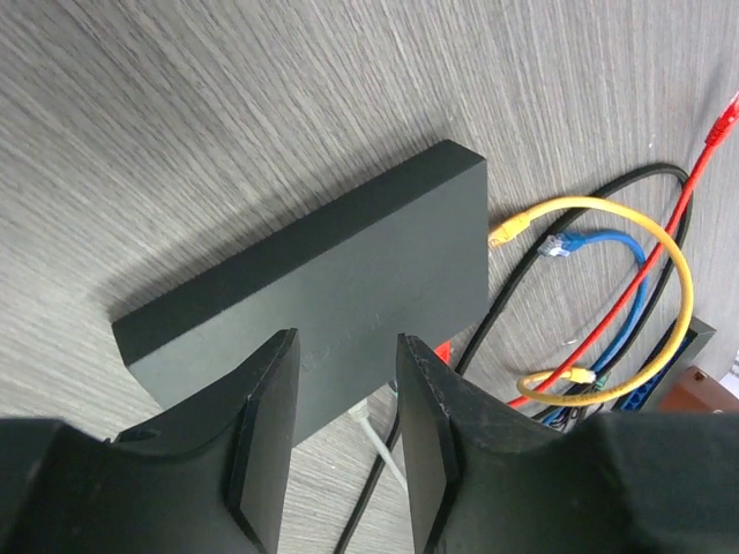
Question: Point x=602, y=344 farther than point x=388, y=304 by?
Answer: 26.2 cm

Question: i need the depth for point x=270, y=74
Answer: 16.4 cm

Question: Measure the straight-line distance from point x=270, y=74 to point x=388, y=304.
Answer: 10.7 cm

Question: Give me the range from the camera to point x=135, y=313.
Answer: 18.0 cm

